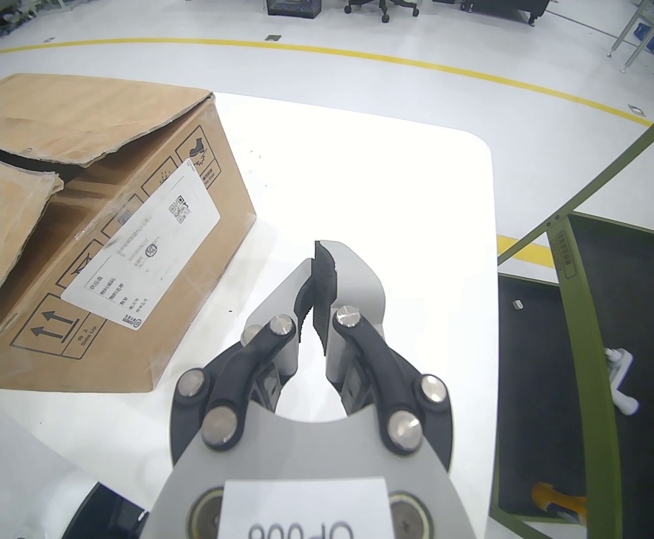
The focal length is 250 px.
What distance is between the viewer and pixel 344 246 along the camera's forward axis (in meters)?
0.11

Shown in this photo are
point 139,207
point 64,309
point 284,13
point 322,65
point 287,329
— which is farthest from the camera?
point 284,13

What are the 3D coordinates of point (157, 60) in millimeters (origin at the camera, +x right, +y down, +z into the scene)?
(-1223, -1526, 1783)

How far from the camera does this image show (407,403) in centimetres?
6.1

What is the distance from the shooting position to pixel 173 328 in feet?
0.79

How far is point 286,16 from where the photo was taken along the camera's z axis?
6.889 ft

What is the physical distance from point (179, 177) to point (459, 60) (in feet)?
7.84

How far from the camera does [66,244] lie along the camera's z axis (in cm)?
13.3

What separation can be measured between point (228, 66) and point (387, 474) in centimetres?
227.8

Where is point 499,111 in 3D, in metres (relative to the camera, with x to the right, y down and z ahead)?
(1.145, -0.921, 1.428)

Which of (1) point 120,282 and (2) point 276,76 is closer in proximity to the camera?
(1) point 120,282

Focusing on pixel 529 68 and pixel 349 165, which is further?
pixel 529 68

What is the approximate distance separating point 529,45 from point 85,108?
319.6 centimetres

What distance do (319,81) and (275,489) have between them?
1948 mm

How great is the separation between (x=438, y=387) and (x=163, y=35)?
3.11m

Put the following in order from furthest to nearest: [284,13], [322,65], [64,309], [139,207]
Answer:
[284,13], [322,65], [139,207], [64,309]

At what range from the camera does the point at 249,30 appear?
1.98m

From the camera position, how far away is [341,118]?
0.42m

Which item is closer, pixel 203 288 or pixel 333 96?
pixel 203 288

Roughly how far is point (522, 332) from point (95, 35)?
398.4 centimetres

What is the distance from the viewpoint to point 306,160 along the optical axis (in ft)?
1.25

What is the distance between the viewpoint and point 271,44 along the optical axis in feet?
6.04

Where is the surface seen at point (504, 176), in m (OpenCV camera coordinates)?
(0.951, -0.417, 1.180)
